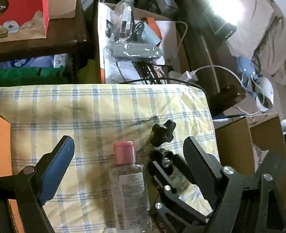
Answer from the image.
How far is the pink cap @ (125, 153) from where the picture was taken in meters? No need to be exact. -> 0.18
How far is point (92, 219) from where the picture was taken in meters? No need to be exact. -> 0.16
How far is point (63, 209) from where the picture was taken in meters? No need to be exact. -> 0.15
